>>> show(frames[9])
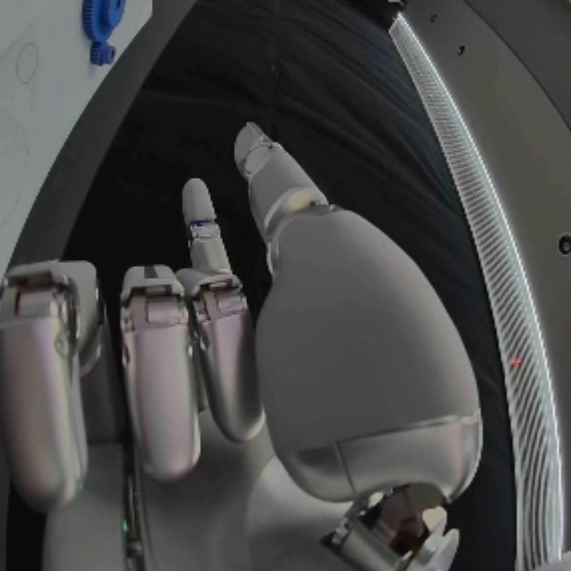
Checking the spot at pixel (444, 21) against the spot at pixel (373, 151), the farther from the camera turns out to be the spot at pixel (444, 21).
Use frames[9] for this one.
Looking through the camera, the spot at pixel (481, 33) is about 125.6 centimetres away.
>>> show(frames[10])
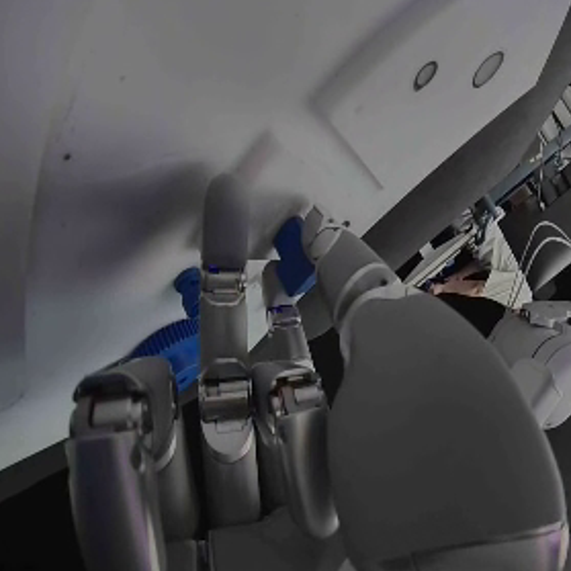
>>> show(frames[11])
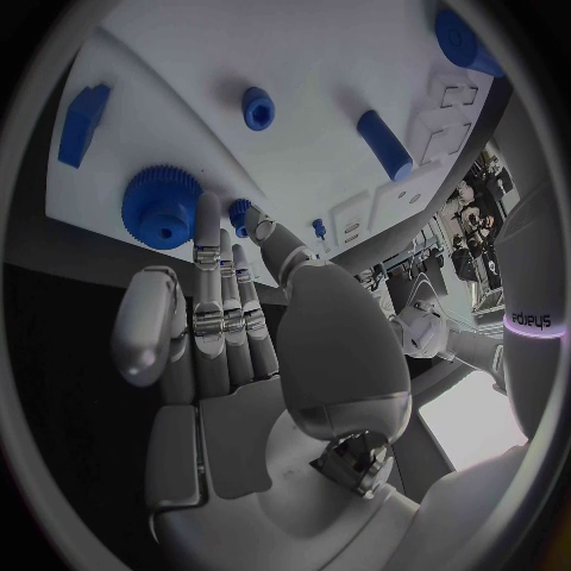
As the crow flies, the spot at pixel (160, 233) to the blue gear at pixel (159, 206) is 1.9 centimetres.
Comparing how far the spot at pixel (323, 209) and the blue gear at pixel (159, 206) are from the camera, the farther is the spot at pixel (323, 209).
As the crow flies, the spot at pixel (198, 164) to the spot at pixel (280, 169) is 5.5 centimetres.
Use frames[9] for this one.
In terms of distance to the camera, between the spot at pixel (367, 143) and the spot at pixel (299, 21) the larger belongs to the spot at pixel (299, 21).
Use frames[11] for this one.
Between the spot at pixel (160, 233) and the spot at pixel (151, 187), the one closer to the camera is the spot at pixel (151, 187).
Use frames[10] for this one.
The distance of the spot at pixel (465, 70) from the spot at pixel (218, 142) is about 11.3 centimetres.
